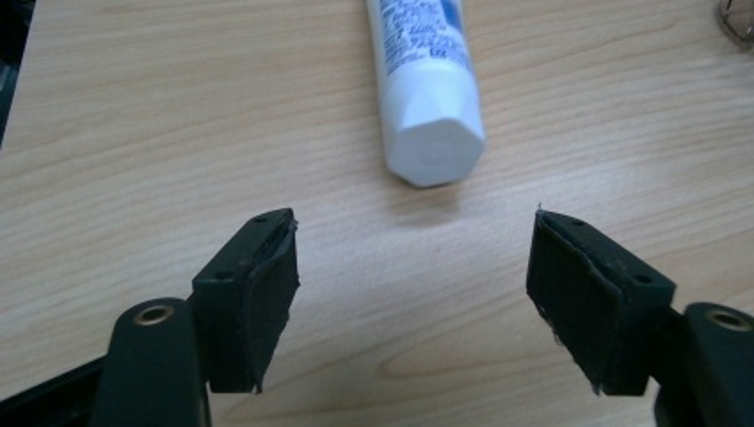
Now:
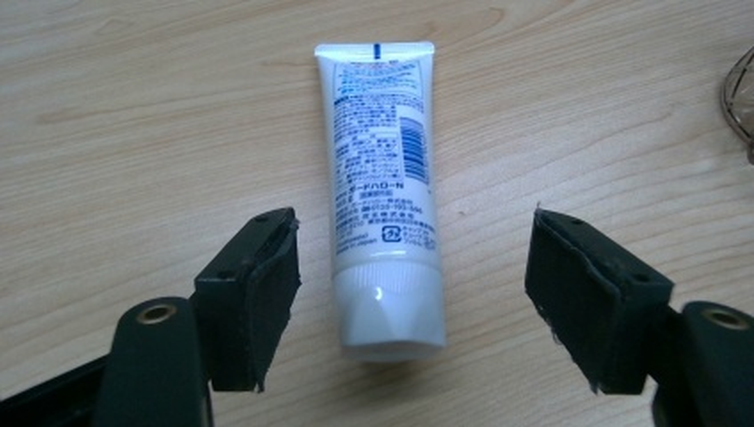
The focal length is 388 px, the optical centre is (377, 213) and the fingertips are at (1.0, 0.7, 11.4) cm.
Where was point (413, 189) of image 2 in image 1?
[453, 32]
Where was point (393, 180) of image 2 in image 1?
[437, 25]
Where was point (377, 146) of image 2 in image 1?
[421, 7]
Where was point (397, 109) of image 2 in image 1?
out of view
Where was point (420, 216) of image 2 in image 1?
[461, 48]
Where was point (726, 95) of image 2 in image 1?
[722, 10]
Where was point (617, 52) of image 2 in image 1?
out of view
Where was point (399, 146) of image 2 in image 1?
[439, 7]
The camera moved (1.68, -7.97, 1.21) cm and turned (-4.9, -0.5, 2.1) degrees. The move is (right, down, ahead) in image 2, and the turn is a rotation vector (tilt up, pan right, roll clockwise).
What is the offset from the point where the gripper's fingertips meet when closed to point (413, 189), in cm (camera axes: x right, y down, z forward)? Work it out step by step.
Match in image 1: (453, 32)
Lens distortion: small
With the camera's turn undone = (453, 32) rotated by (4.9, 0.5, -2.1) degrees = (452, -13)
Disparity in y = -13 - 189 = -202 px
Pixels from centre = -13 - 213 = -226 px
Depth = (focal length * move down - pixels from centre * move ahead) / disparity = (388 * (-7.97) - (-226) * 1.21) / (-202) = (-3092.36 - (-273.46)) / (-202) = -2818.9 / (-202) = 14.0 cm
Right of the camera = (x - centre x) * depth / focal length = (413 - 377) * 14.0 / 388 = 1.3 cm
Down from the camera = (y - centre y) * depth / focal length = (189 - 213) * 14.0 / 388 = -0.9 cm
From the fingertips = (right, down, depth) - fingertips = (1.3, -0.9, 14.0) - (1.0, 0.7, 11.4) = (0.3, -1.6, 2.6) cm
Would closing now pinch that exact spot? no
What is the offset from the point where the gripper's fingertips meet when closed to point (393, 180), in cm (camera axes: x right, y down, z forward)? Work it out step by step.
Match in image 1: (437, 25)
Lens distortion: small
With the camera's turn undone = (437, 25) rotated by (4.9, 0.5, -2.1) degrees = (436, -20)
Disparity in y = -20 - 180 = -200 px
Pixels from centre = -20 - 213 = -233 px
Depth = (focal length * move down - pixels from centre * move ahead) / disparity = (388 * (-7.97) - (-233) * 1.21) / (-200) = (-3092.36 - (-281.93)) / (-200) = -2810.43 / (-200) = 14.1 cm
Right of the camera = (x - centre x) * depth / focal length = (393 - 377) * 14.1 / 388 = 0.6 cm
Down from the camera = (y - centre y) * depth / focal length = (180 - 213) * 14.1 / 388 = -1.2 cm
From the fingertips = (right, down, depth) - fingertips = (0.6, -1.2, 14.1) - (1.0, 0.7, 11.4) = (-0.4, -1.9, 2.7) cm
Would closing now pinch that exact spot? no
